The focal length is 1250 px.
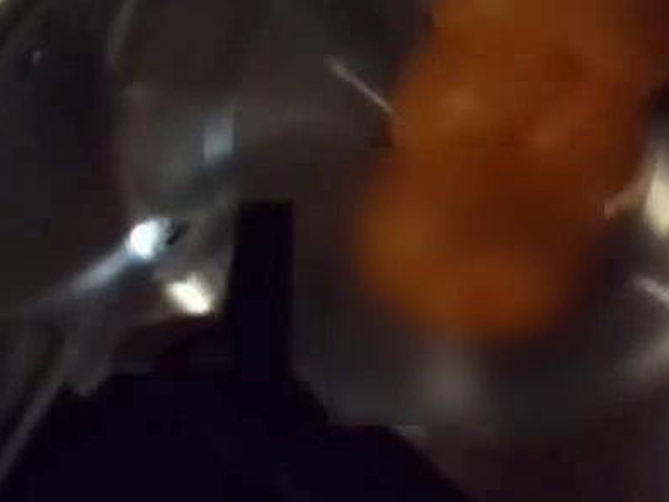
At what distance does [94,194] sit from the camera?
0.175 meters

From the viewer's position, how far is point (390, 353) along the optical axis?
177mm

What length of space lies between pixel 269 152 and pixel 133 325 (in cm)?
3.3

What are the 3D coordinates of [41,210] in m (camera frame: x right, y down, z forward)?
(-0.040, -0.006, 0.174)

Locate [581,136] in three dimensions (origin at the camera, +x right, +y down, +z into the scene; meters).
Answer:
(0.031, -0.014, 0.154)

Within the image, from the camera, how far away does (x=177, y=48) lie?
0.169 m

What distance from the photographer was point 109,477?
0.381 feet

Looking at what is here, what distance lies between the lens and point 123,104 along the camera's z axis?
0.172 meters

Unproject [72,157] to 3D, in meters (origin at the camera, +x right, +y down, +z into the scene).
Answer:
(-0.036, -0.013, 0.173)

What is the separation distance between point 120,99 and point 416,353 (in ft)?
0.178

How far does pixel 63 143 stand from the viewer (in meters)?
0.172

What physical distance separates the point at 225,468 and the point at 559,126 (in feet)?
0.221

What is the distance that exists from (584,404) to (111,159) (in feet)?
0.243

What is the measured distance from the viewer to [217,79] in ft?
0.557

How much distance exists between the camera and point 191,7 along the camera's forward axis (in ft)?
0.545

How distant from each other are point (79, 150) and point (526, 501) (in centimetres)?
7.9

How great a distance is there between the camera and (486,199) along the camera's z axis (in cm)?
15.8
